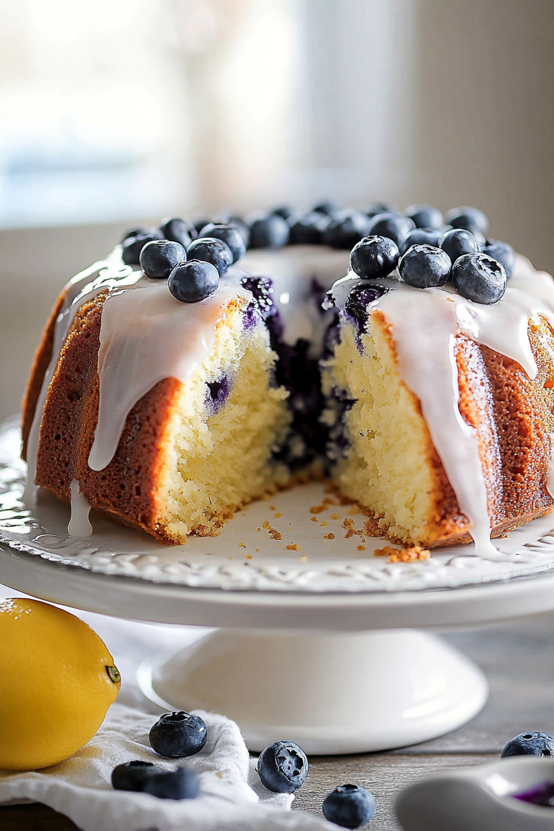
The width across the blueberry at (178, 734) works out to 18 millimeters.
Physically, the cake stand pedestal at (322, 686) is about 122 millimeters in length.
